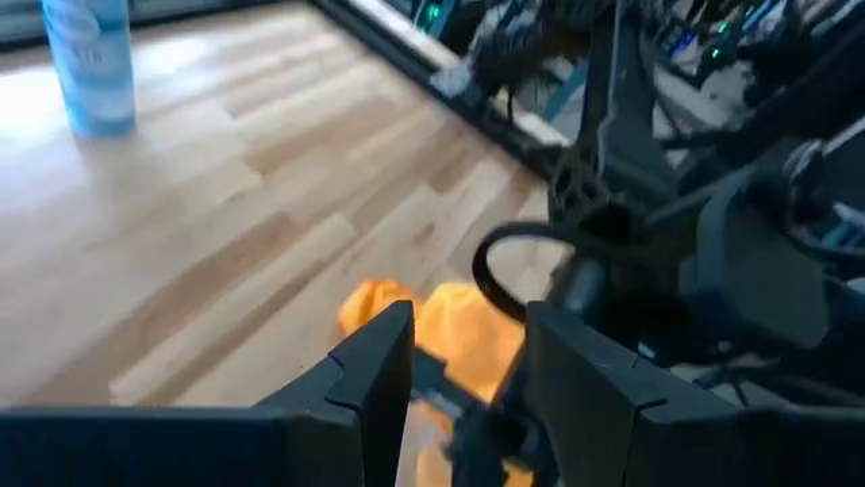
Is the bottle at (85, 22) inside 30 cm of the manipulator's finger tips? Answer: Nope
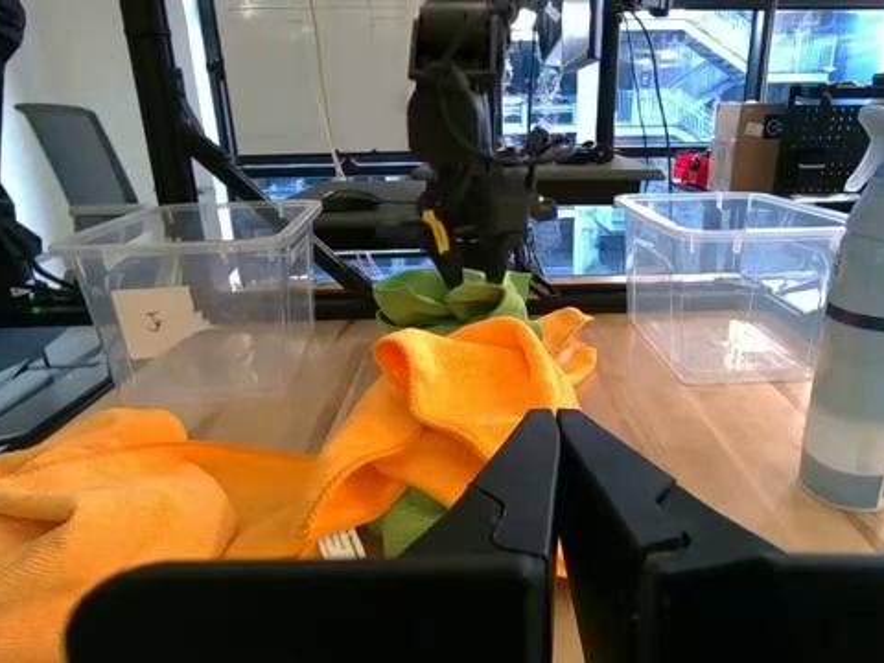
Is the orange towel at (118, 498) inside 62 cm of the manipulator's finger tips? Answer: Yep
